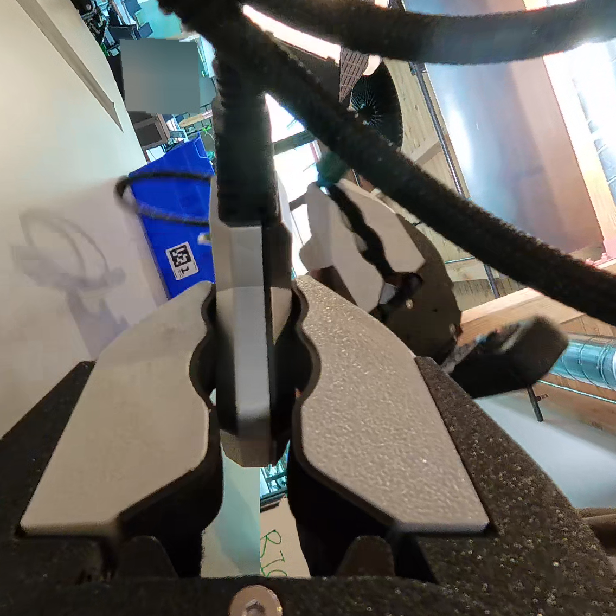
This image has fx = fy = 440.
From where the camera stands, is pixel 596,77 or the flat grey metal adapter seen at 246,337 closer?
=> flat grey metal adapter seen at 246,337
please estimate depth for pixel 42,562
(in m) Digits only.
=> 0.053
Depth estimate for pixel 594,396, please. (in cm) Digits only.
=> 352.2
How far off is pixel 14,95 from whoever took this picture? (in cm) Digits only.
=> 26.0
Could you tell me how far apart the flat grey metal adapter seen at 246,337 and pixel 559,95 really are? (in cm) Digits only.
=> 259.3
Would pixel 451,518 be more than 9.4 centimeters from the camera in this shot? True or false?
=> False
